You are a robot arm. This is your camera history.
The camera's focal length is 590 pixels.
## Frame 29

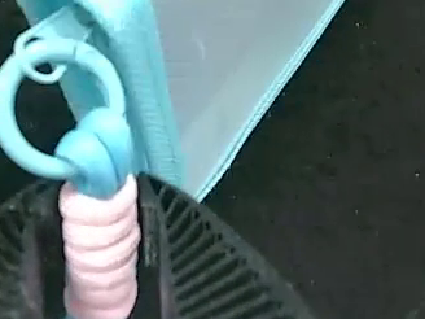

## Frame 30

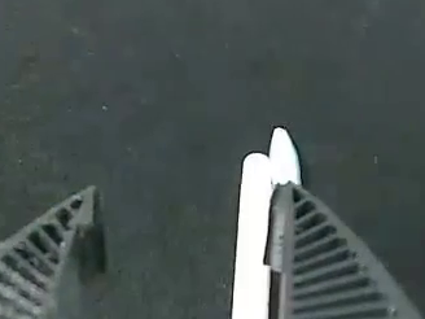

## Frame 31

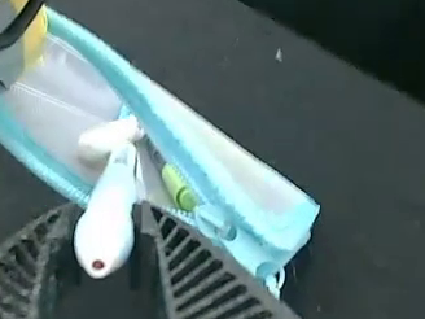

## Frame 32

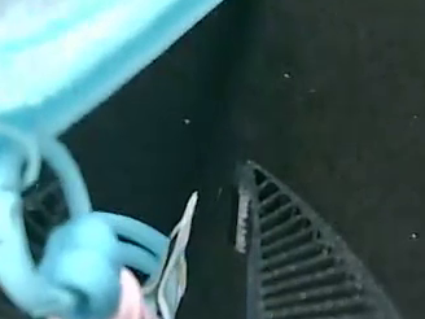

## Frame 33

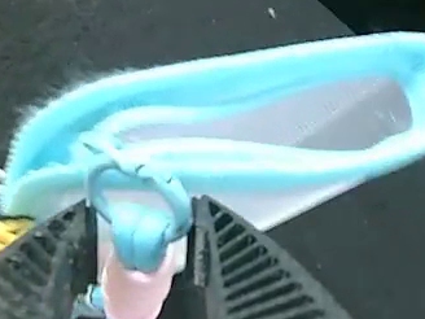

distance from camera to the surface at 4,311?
approx. 9.0 cm
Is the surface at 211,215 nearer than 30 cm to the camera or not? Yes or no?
yes
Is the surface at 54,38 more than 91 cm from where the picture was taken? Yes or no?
no
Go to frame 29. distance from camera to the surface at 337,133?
approx. 24.6 cm
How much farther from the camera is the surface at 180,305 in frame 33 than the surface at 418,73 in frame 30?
4.9 cm
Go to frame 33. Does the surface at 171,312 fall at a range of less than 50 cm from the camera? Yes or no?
yes
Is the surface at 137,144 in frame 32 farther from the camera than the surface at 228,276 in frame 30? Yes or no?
no
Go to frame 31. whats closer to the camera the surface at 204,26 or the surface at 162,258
the surface at 162,258
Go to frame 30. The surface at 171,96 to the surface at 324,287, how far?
approx. 19.0 cm
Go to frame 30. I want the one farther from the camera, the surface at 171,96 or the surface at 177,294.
the surface at 171,96
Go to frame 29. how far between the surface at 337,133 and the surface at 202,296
approx. 16.2 cm
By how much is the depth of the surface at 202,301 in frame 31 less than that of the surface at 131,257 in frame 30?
13.8 cm
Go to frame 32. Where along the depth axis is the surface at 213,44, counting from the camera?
approx. 21.3 cm
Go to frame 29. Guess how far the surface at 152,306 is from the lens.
approx. 21.0 cm
